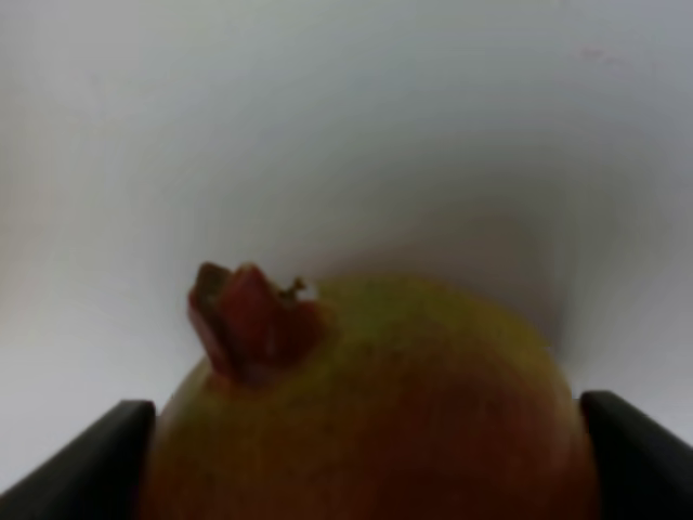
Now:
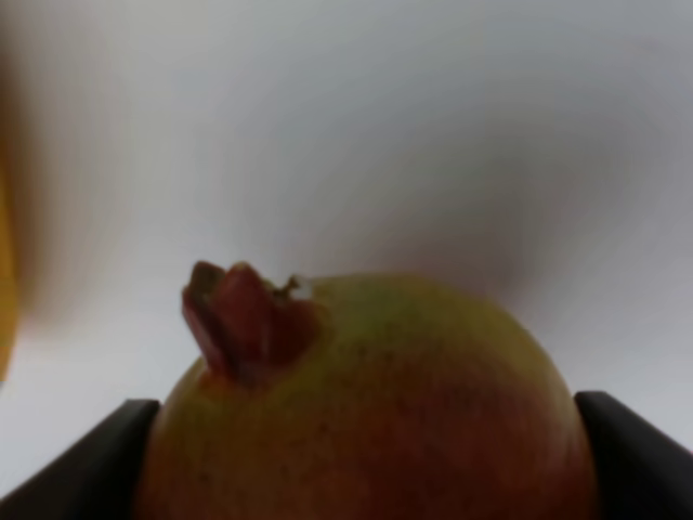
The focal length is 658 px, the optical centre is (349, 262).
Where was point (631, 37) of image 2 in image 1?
[582, 41]
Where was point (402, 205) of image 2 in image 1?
[334, 219]
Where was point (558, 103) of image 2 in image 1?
[503, 111]
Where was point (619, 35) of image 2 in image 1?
[569, 38]
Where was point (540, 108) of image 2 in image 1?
[484, 117]
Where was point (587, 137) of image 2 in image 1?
[533, 149]
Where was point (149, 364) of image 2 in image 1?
[48, 394]
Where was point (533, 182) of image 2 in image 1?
[475, 197]
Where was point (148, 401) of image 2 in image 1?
on the gripper
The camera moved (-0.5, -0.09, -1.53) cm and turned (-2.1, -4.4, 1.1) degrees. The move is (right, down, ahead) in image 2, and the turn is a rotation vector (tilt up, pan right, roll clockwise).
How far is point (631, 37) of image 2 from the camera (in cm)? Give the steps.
Match in image 1: (582, 41)
Lens distortion: small
Corrected for the turn = (582, 41) rotated by (2.1, 4.4, -1.1) degrees = (639, 1)
Parallax in y = 1 - 37 = -36 px
Pixels from centre = 1 - 262 = -261 px
Depth = (focal length · move down - pixels from centre · move ahead) / parallax = (658 · (-0.09) - (-261) · (-1.53)) / (-36) = (-59.22 - 399.33) / (-36) = -458.55 / (-36) = 12.7 cm
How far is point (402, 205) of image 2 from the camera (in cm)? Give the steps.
Match in image 1: (334, 219)
Lens distortion: small
Corrected for the turn = (334, 219) rotated by (2.1, 4.4, -1.1) degrees = (384, 194)
Parallax in x = 384 - 402 = -18 px
Pixels from centre = 384 - 349 = 35 px
Depth = (focal length · move right - pixels from centre · move ahead) / parallax = (658 · (-0.5) - 35 · (-1.53)) / (-18) = (-329 - (-53.55)) / (-18) = -275.45 / (-18) = 15.3 cm
